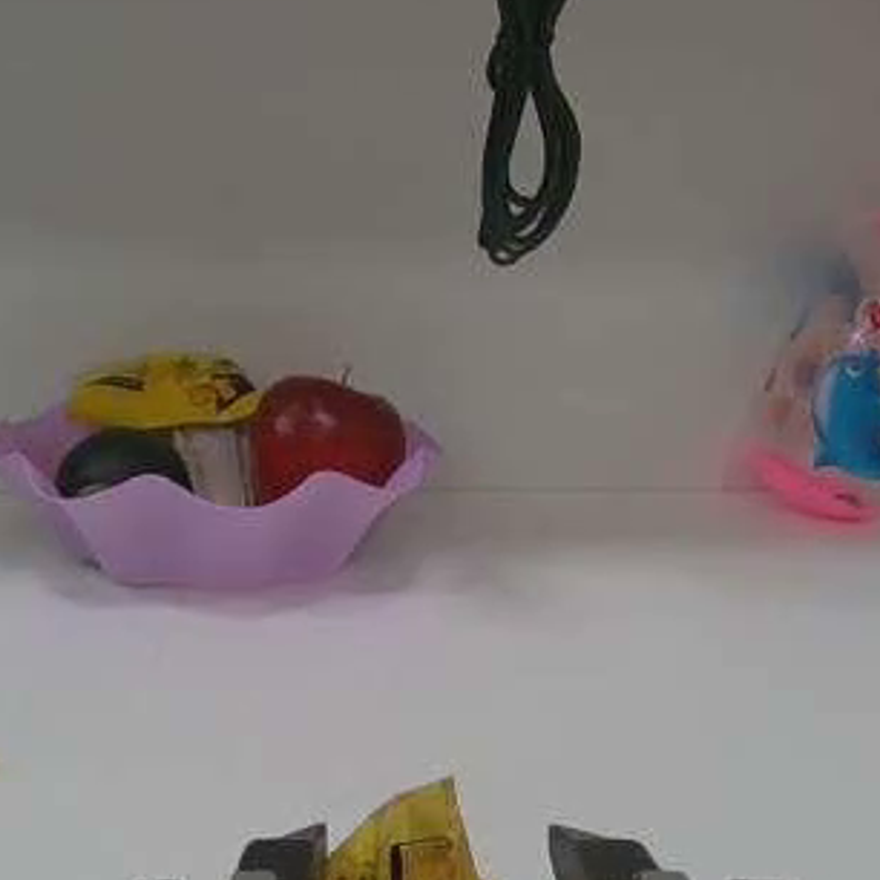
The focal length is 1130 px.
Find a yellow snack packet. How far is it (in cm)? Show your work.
Location: (159, 389)
Endpoints: (73, 391), (257, 391)
Size in pixels = 257 - 73 = 184 px
Actual size ~ 8.8 cm
Distance = focal length * actual size / size in pixels = 1130 * 8.8 / 184 = 54.0 cm
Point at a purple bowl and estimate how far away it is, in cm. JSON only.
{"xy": [148, 527], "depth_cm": 46.5}
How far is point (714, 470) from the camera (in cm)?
71.6
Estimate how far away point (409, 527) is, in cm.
61.4
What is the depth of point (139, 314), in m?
0.623
